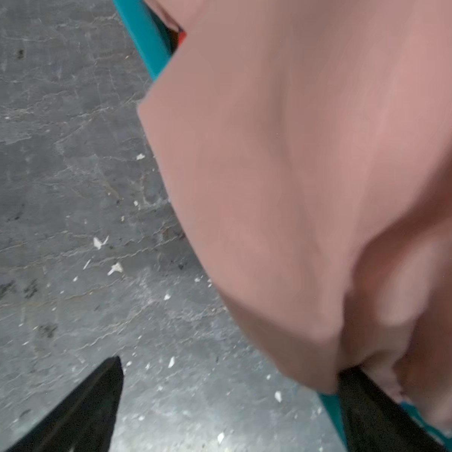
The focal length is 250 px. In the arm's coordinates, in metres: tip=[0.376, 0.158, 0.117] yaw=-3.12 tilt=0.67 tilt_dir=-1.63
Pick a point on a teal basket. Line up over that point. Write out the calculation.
Teal basket: pixel (147, 30)
Where the gripper would land: (218, 323)
Offset right in the image ≈ -0.038 m
Offset up in the image ≈ 0.140 m
Image right, in the arm's axes = (cos(yaw), sin(yaw)) = (cos(-3.12), sin(-3.12)) = (-1.000, -0.022)
Image up, in the arm's axes = (-sin(yaw), cos(yaw)) = (0.022, -1.000)
Move = offset right × image right + offset up × image up = -0.038 × (-1.000, -0.022) + 0.140 × (0.022, -1.000) = (0.041, -0.139) m
Target = tip + move = (0.376, 0.158) + (0.041, -0.139) = (0.417, 0.019) m
Length of the move = √(0.041² + (-0.139)²) = 0.145 m
Lined up already (within 0.02 m)? 0.145 ≥ 0.02, so no
